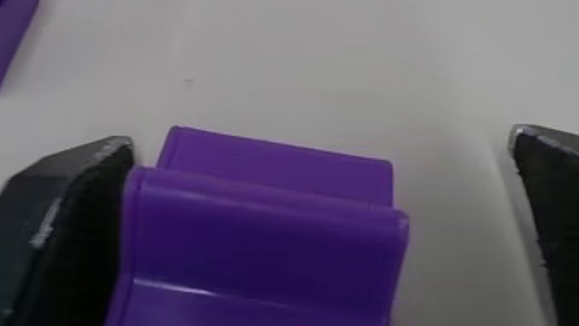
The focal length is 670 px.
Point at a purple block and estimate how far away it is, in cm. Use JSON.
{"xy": [260, 270], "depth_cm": 7.4}
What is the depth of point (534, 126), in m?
0.105
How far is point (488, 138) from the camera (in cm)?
10.8
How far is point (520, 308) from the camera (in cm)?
8.8
